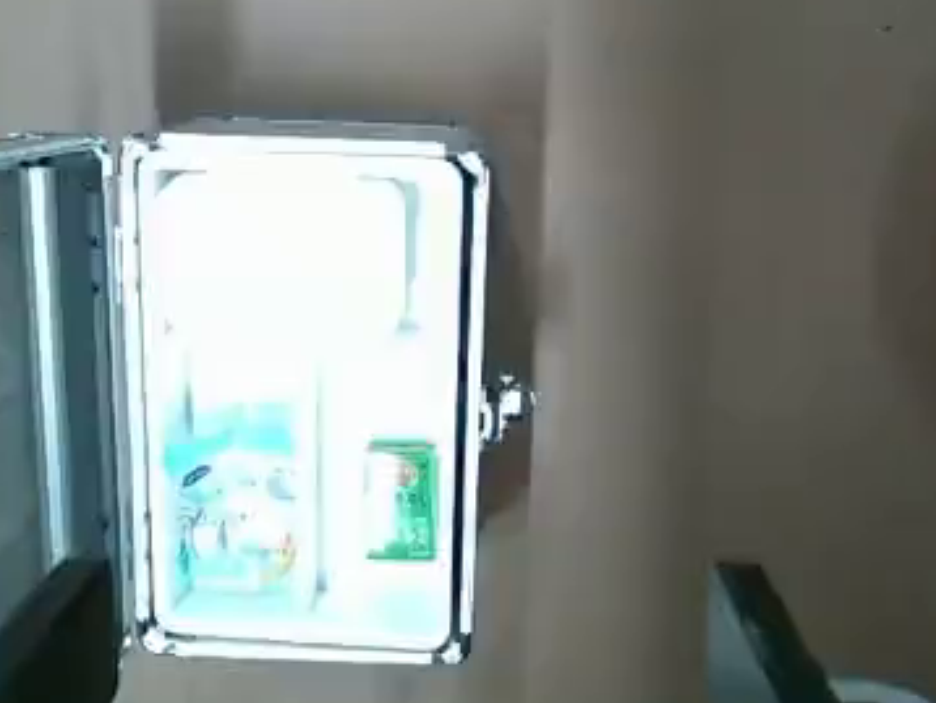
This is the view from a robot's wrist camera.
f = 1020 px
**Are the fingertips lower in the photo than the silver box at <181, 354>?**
yes

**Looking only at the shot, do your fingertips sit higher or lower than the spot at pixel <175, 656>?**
higher

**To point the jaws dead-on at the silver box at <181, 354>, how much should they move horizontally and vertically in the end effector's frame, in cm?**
13.8 centimeters left, 4.2 centimeters down

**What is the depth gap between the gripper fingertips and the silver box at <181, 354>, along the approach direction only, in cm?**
32.9 centimeters

